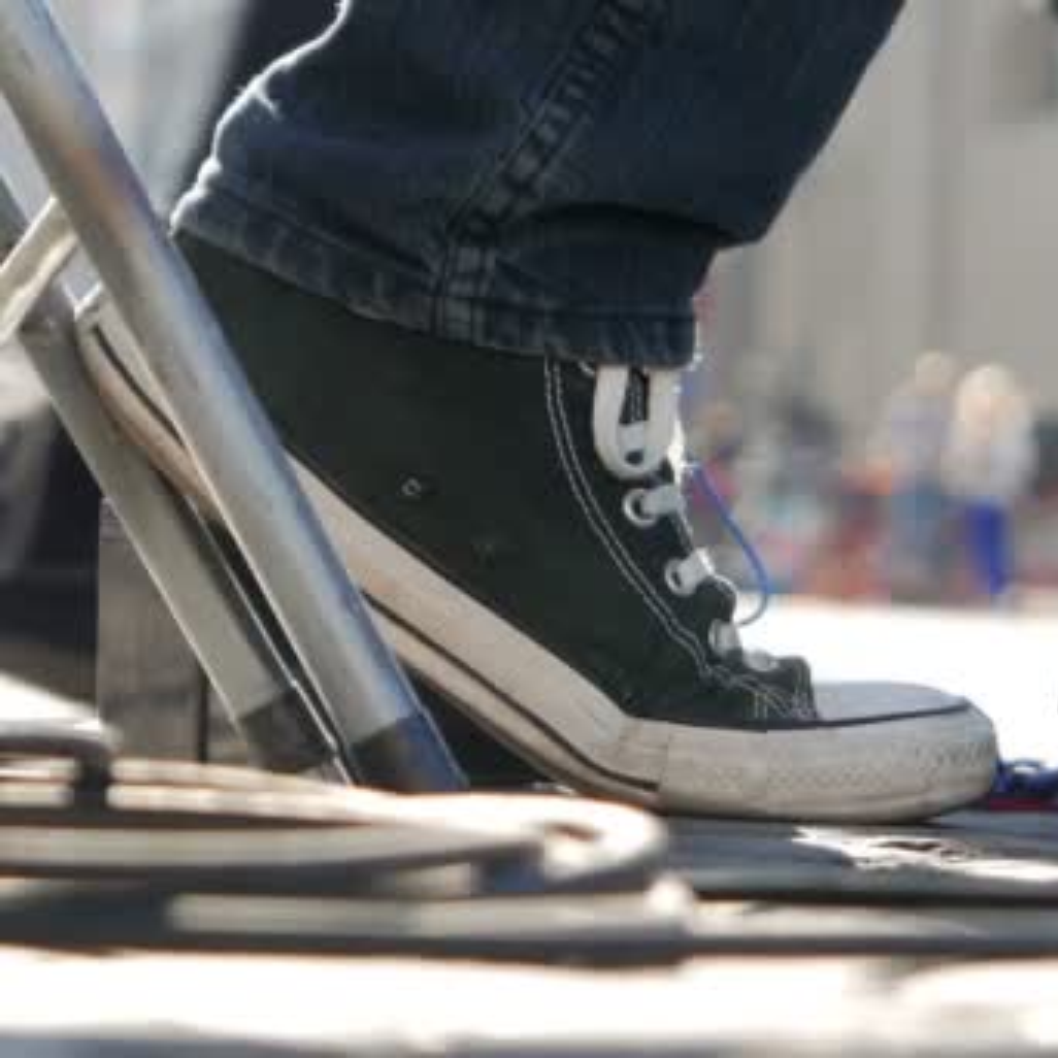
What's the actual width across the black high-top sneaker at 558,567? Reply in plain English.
Width-wise, the black high-top sneaker at 558,567 comes in at 0.11 metres.

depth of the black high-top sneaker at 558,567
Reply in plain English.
Looking through the camera, the black high-top sneaker at 558,567 is about 1.25 metres away.

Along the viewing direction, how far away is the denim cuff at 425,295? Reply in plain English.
The estimated depth of the denim cuff at 425,295 from the camera is 1.23 metres.

